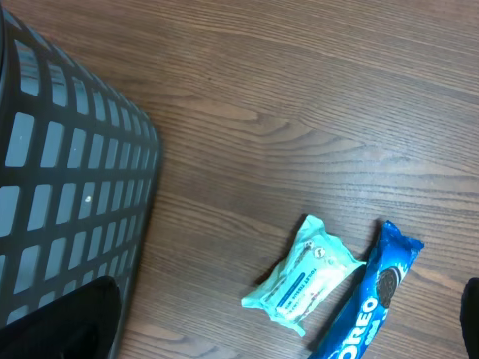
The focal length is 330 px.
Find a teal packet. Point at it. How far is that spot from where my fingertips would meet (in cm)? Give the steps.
Where the fingertips would meet: at (283, 295), depth ≈ 9.5 cm
Teal packet: at (319, 263), depth ≈ 35.7 cm
Ahead = object depth - fingertip depth = 35.7 - 9.5 = 26.2 cm
Right of the fingertips ≈ 3.7 cm
Down from the fingertips ≈ 5.7 cm
Total distance = √(ahead² + right² + down²) = √(26.2² + 3.7² + 5.7²) = 27.1 cm
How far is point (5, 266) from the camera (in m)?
0.17
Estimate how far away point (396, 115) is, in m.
0.39
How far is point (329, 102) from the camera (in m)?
0.39
